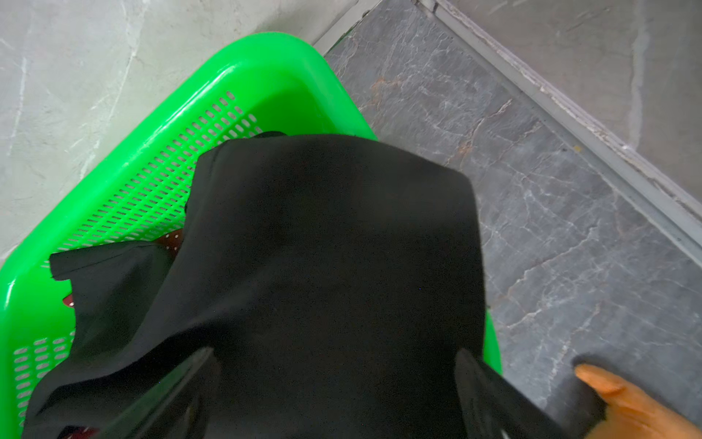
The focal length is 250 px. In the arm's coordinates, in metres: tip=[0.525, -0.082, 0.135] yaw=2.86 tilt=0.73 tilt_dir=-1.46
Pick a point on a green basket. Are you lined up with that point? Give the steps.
Green basket: at (267, 86)
Spot straight below the gripper: (385, 314)
Gap right in the picture ≈ -0.070 m
Gap up in the picture ≈ 0.157 m
Picture right, in the arm's axes = (cos(yaw), sin(yaw)) = (cos(2.86), sin(2.86)) = (-0.961, 0.278)
Picture up, in the arm's axes = (-sin(yaw), cos(yaw)) = (-0.278, -0.961)
Move = gap right · picture right + gap up · picture up = -0.070 · (-0.961, 0.278) + 0.157 · (-0.278, -0.961) = (0.024, -0.170) m
New position = tip + move = (0.525, -0.082) + (0.024, -0.170) = (0.549, -0.252) m
Length of the move = √(0.024² + (-0.170)²) = 0.172 m
Lined up (within 0.02 m)? 0.172 ≥ 0.02, so no
